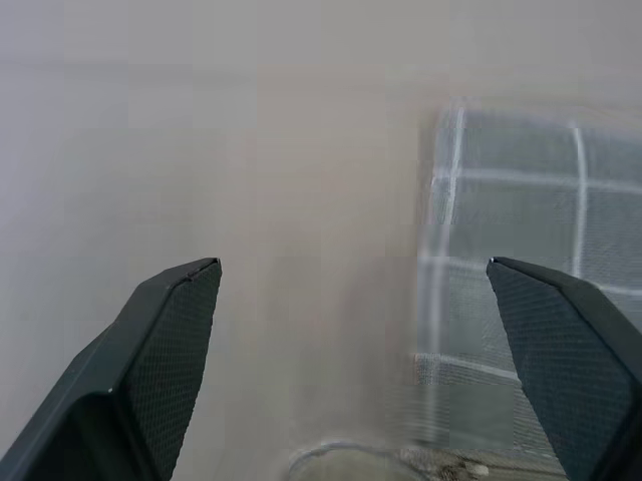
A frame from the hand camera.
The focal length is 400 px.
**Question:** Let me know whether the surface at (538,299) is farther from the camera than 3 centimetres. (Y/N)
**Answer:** Y.

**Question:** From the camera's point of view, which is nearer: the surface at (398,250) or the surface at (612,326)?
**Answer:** The surface at (612,326).

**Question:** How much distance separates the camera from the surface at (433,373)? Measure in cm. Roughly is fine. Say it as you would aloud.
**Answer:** Thirteen centimetres.

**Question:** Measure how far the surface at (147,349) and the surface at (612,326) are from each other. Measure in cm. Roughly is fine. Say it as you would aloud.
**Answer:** Eight centimetres.

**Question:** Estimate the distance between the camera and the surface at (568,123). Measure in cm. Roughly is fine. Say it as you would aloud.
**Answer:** Sixteen centimetres.

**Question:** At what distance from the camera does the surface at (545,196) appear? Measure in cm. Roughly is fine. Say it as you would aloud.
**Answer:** Fifteen centimetres.

